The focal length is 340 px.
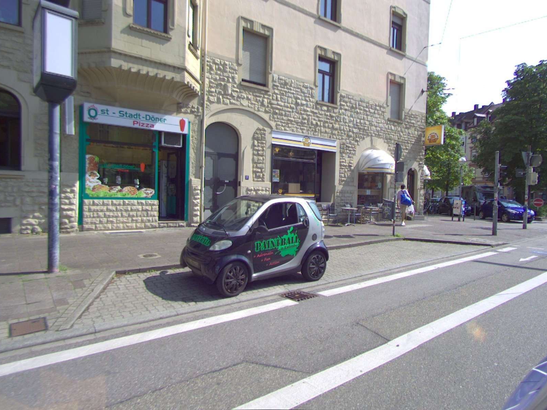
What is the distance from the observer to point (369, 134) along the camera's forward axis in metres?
16.6

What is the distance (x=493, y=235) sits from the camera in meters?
13.6

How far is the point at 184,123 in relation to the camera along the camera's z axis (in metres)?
10.9

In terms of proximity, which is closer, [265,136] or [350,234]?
[350,234]

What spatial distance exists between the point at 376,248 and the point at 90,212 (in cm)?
822

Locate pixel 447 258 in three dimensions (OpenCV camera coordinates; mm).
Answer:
(4583, 1362, 9020)

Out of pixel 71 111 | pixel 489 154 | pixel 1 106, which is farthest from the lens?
pixel 489 154

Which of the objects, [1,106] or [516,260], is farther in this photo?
[1,106]

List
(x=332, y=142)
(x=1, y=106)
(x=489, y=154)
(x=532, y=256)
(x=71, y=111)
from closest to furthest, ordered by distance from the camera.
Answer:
(x=71, y=111) → (x=532, y=256) → (x=1, y=106) → (x=332, y=142) → (x=489, y=154)

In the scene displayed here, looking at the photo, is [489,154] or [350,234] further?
[489,154]

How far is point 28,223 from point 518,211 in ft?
83.5

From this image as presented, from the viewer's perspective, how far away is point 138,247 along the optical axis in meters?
7.67

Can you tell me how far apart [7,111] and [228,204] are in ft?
22.3

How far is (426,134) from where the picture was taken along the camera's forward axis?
1930 centimetres

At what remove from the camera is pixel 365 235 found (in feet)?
36.7

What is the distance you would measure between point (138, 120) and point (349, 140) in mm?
9480

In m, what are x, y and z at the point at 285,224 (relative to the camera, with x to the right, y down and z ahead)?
(0.21, 0.33, 5.90)

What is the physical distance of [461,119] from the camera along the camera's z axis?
80060 mm

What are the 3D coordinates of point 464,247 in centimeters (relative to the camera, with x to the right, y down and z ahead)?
(594, 128, 1061)

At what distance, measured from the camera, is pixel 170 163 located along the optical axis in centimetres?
1240

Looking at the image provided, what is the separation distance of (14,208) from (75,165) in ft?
5.74

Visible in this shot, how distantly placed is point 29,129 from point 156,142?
3.22 meters

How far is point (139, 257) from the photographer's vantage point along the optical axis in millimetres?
6790
